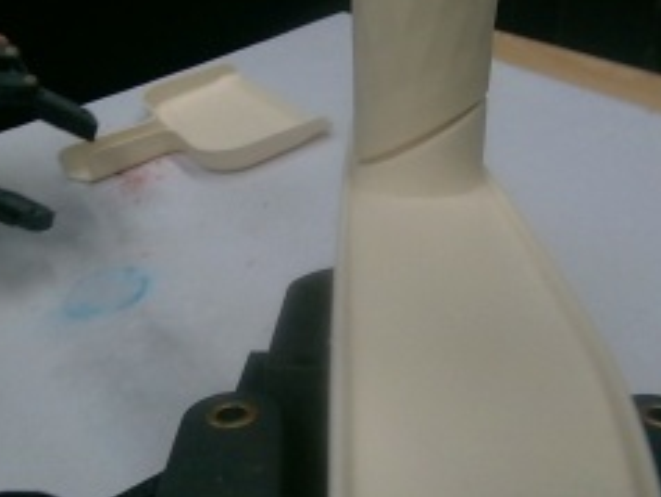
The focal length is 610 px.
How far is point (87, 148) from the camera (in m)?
0.457
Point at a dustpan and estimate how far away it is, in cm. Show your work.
Location: (218, 120)
Edges: (64, 171), (277, 100)
Span in the image = √((277 − 64)² + (171 − 100)²) = 225 px
Real span ≈ 18.4 cm
Distance from the camera = focal length × real span ÷ span in the image = 610 × 18.4 ÷ 225 = 49.9 cm
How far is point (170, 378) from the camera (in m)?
0.297
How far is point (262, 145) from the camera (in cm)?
44.0
